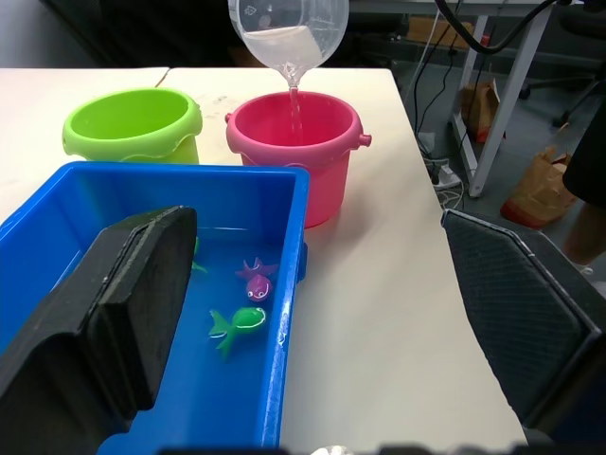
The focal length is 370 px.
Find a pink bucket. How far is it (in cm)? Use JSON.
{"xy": [320, 154], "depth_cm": 29.0}
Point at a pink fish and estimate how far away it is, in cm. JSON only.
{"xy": [259, 286], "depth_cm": 27.5}
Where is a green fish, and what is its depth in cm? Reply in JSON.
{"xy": [247, 319], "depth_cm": 25.2}
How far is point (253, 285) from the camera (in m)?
0.276
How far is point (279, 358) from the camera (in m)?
0.173
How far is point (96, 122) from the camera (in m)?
0.352
